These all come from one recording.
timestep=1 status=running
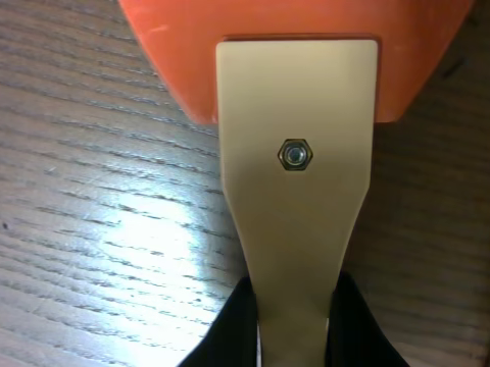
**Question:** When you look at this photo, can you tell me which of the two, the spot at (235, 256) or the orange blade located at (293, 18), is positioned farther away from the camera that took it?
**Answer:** the spot at (235, 256)

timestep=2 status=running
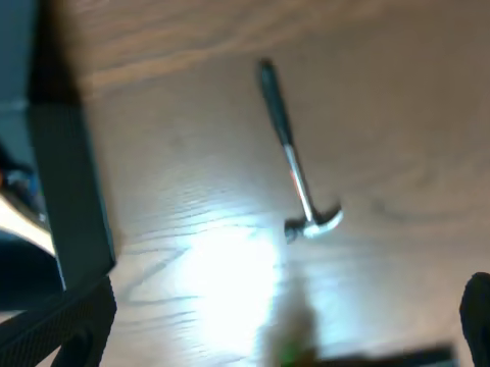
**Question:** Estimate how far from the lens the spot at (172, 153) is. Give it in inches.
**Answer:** 13.9 inches

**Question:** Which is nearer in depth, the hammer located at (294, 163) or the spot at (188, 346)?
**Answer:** the hammer located at (294, 163)

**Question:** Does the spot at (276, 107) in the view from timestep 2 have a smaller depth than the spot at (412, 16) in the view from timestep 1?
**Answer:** no

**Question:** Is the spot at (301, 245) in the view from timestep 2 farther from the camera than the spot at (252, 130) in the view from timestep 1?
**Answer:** yes

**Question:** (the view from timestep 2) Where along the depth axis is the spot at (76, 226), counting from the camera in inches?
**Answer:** 12.9 inches

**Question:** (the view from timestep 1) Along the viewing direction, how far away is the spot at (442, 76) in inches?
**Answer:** 3.2 inches

